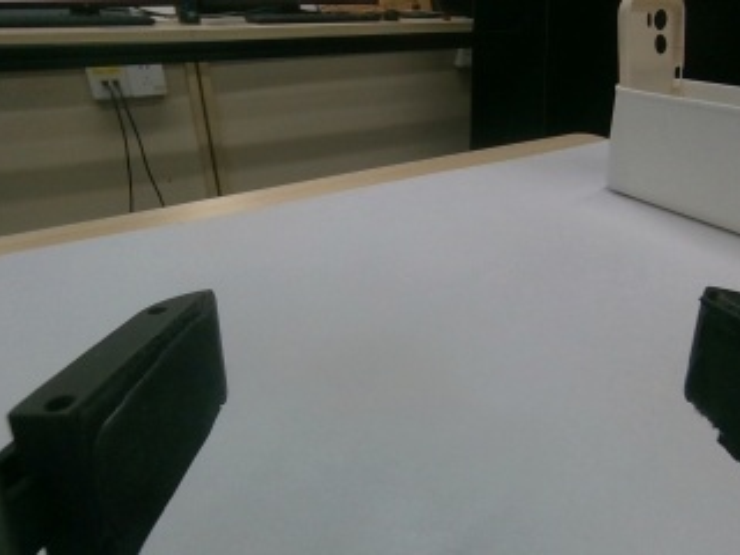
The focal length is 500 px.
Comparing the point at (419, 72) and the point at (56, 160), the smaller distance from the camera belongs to the point at (56, 160).
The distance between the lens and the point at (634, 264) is 0.34 m.
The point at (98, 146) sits 1.32 m from the camera.
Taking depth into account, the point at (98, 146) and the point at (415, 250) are 1.24 m apart.
